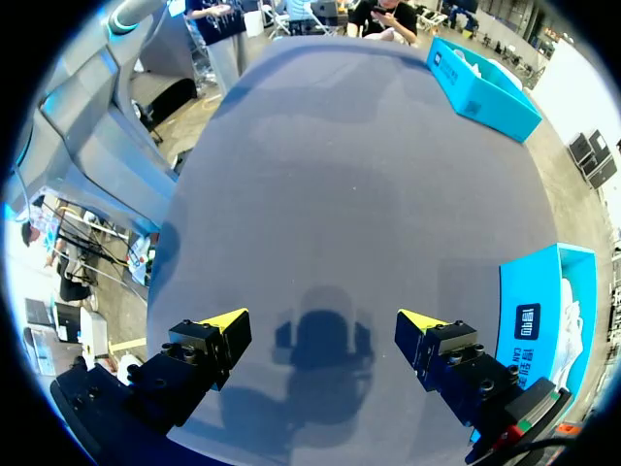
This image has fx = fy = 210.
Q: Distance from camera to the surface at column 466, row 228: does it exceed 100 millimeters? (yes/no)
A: Yes
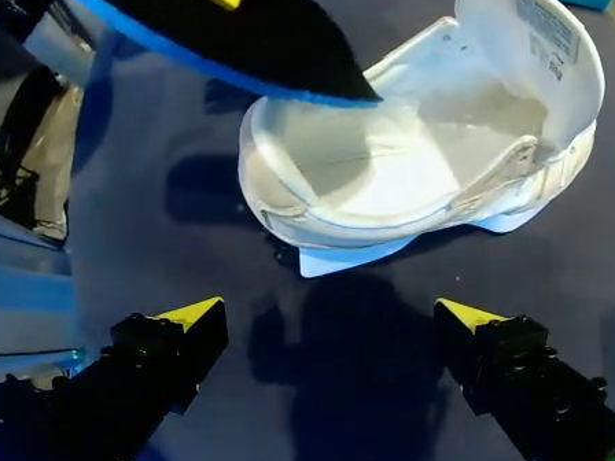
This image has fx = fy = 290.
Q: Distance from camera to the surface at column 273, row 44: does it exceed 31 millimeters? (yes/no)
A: Yes
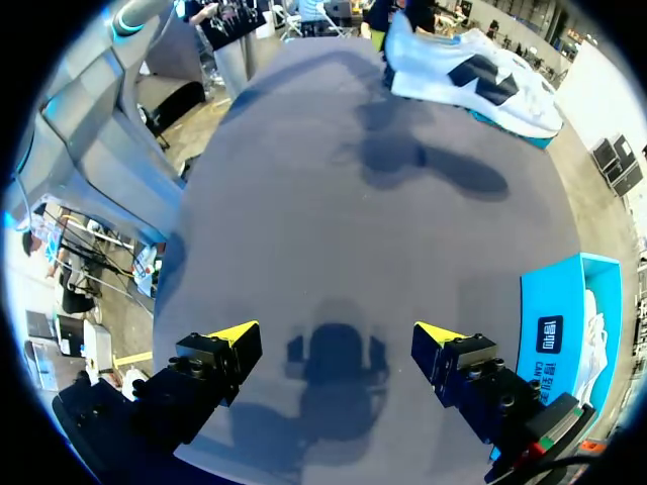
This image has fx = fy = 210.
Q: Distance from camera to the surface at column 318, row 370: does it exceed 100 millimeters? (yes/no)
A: Yes
